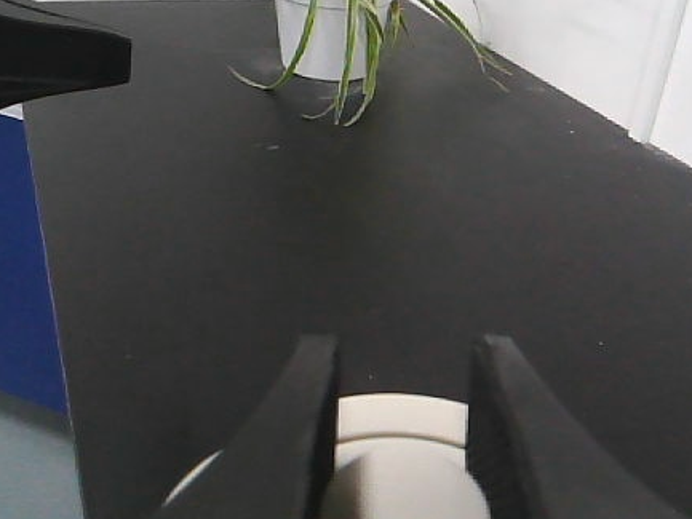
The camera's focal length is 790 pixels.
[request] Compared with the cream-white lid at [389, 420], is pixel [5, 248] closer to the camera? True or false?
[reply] false
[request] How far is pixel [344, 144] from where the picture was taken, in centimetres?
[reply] That's 93.4 cm.
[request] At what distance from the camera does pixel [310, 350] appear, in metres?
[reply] That's 0.116 m.
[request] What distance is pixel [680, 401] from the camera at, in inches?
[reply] Roughly 22.9 in from the viewpoint.
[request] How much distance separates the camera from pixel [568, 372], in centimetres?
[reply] 60.5 cm or so.
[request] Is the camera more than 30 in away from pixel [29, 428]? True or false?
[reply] true
